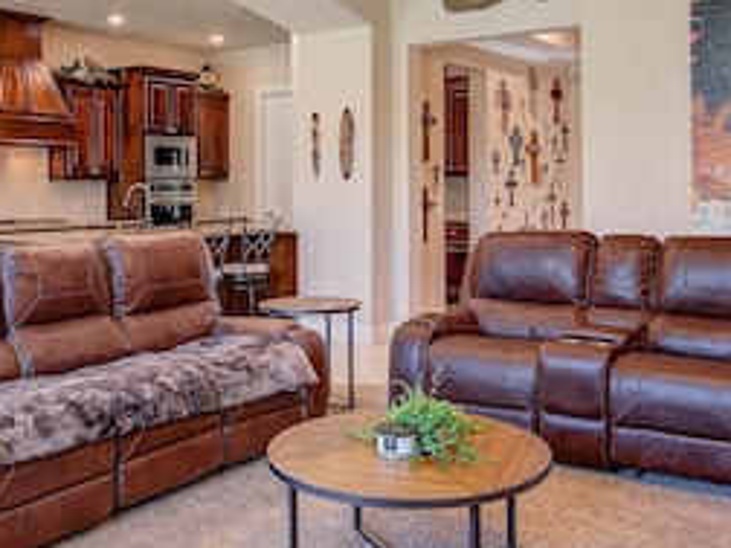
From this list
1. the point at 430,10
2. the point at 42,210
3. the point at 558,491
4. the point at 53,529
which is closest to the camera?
the point at 53,529

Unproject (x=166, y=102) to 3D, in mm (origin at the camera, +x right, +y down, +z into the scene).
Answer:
(-2095, -1813, 9130)

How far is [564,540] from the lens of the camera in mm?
3134

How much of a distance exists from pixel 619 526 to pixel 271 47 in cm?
752

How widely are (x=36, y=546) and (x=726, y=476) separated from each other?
2.50 metres

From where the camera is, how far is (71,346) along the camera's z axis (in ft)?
11.9

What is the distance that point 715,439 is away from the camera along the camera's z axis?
3.52m

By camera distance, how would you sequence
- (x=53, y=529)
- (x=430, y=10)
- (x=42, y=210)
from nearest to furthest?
(x=53, y=529)
(x=430, y=10)
(x=42, y=210)

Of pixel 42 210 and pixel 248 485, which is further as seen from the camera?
pixel 42 210

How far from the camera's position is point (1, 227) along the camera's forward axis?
7.52 m

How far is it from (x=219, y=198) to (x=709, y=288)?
7.02 meters

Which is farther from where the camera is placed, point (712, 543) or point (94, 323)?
point (94, 323)

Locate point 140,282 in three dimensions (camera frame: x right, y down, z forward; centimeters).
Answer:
(-102, 3, 401)

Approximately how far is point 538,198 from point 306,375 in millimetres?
6435

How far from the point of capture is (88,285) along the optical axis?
3.82m

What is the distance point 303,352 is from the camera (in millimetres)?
4093

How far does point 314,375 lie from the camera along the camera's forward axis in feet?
13.6

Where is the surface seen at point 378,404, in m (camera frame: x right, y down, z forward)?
(0.06, 0.68, 4.92)

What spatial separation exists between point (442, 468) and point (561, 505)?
3.46ft

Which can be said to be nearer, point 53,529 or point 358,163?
point 53,529

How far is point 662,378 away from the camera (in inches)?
142

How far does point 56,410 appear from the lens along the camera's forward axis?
9.90 ft

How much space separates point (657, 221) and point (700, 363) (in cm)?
175
